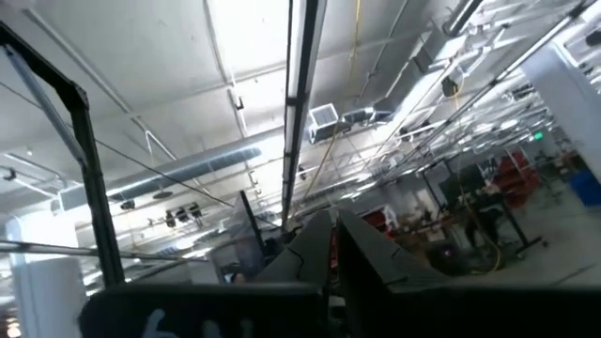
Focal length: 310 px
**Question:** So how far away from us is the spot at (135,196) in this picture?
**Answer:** 354.9 cm.

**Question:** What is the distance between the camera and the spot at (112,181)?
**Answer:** 345.2 cm.

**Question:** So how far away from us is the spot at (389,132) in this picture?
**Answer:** 516.2 cm.

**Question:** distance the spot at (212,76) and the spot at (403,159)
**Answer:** 382.5 cm.

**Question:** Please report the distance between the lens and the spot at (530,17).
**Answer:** 338.3 cm.

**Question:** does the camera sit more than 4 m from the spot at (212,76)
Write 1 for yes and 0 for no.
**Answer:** 0

